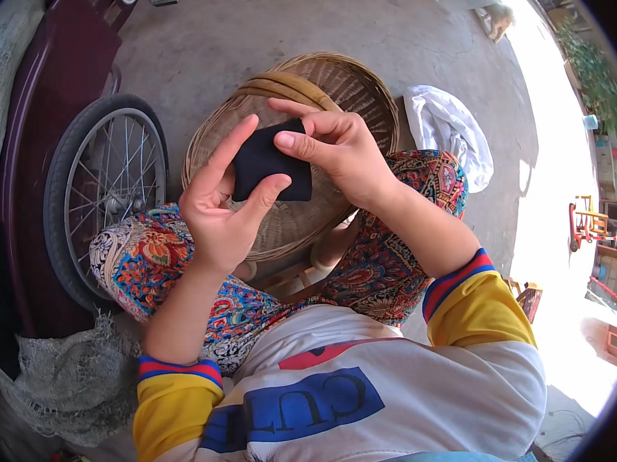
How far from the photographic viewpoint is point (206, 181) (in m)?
0.151

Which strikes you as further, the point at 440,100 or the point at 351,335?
the point at 440,100

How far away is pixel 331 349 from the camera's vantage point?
0.284 meters

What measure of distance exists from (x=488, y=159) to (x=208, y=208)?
98.0 cm

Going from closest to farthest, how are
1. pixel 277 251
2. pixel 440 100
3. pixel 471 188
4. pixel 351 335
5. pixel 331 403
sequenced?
pixel 331 403 → pixel 351 335 → pixel 277 251 → pixel 440 100 → pixel 471 188

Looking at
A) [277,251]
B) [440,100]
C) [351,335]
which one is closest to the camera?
[351,335]

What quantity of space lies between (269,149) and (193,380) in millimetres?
265

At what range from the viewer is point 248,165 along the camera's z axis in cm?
16.6

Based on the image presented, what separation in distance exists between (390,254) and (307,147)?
237 mm

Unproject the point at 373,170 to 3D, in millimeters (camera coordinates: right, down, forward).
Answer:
(55, -49, 186)

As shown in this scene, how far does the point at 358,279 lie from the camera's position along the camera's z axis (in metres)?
0.392

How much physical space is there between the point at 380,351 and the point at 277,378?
0.415 feet

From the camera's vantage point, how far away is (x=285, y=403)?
0.201 meters

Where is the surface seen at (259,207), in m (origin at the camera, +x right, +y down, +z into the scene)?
(-0.038, -0.018, 0.179)

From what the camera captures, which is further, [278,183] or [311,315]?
[311,315]

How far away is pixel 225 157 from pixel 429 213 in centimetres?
19.8

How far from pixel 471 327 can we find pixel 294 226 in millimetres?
479

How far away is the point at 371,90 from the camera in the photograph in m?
0.502

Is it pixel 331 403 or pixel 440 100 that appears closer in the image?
pixel 331 403

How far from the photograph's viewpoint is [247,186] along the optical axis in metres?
0.173

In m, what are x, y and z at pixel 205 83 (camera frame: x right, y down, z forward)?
(-0.320, -0.472, 0.595)

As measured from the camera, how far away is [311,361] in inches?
10.88

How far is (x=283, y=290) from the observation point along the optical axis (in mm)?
717
